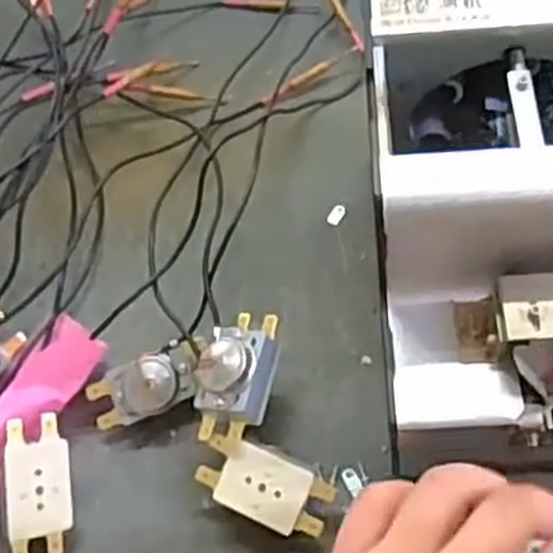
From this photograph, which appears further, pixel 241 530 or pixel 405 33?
pixel 241 530

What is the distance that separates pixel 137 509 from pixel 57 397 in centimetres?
6.3

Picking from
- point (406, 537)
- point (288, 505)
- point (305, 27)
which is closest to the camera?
point (406, 537)

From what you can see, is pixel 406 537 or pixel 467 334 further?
pixel 467 334

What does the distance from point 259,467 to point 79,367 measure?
101 mm

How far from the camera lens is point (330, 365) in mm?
422

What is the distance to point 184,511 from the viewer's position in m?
0.397

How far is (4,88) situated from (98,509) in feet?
0.779

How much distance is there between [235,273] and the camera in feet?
1.495

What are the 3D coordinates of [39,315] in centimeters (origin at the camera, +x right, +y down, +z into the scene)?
(-12.3, 1.9, 44.8)

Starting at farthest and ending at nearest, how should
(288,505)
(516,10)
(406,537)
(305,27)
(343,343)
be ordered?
(305,27) > (343,343) > (288,505) > (516,10) > (406,537)

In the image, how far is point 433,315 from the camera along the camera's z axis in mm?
339

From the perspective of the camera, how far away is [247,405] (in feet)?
1.221

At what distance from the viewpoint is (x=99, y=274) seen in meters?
0.463

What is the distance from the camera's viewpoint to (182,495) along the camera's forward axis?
1.316 ft

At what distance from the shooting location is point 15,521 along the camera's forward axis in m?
0.379

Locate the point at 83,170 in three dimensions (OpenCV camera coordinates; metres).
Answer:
(-0.113, -0.063, 0.487)

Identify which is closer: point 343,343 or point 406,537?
point 406,537

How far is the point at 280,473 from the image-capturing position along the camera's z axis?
1.223ft

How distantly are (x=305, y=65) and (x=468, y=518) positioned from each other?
0.954ft

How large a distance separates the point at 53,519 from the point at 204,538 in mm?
66

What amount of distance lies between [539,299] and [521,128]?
0.067 metres

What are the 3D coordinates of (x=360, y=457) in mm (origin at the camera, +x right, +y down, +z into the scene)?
(40, 83, 398)
